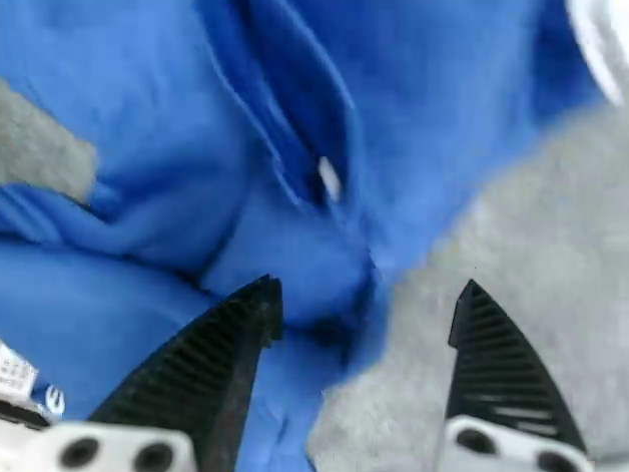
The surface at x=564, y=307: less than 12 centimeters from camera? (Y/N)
N

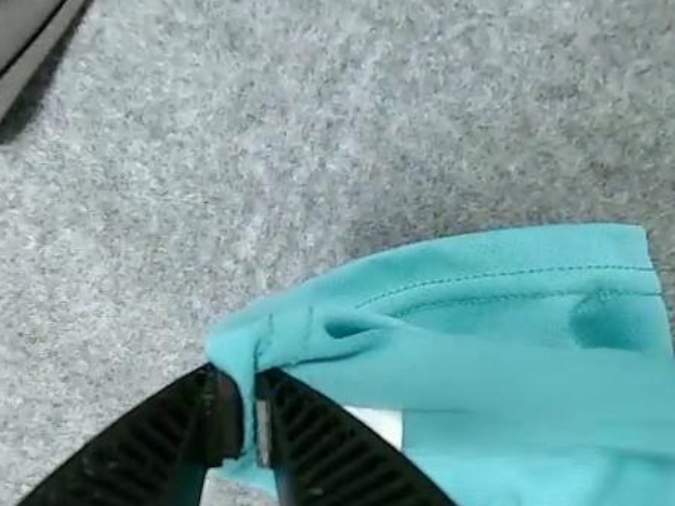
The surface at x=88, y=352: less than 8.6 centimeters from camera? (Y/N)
N

